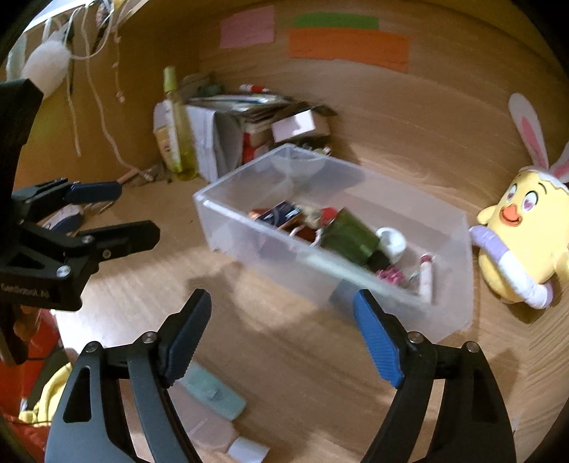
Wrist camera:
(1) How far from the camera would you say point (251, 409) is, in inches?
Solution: 5 in.
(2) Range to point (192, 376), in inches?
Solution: 5 in.
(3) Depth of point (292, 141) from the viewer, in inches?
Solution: 13 in.
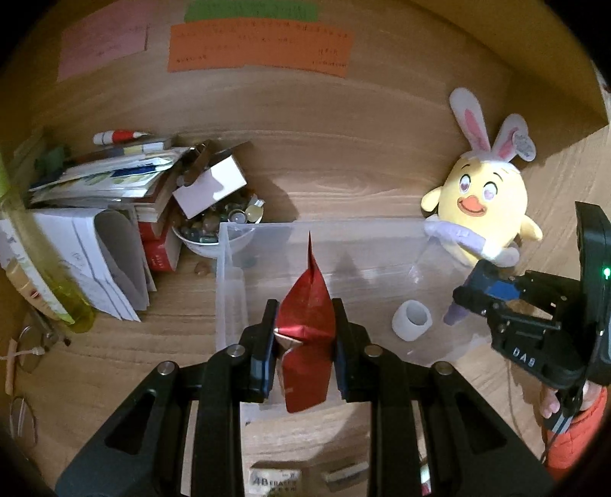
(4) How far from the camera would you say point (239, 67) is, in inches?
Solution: 8 in.
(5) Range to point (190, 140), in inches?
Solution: 9 in.
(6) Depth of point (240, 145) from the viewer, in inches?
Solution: 10 in.
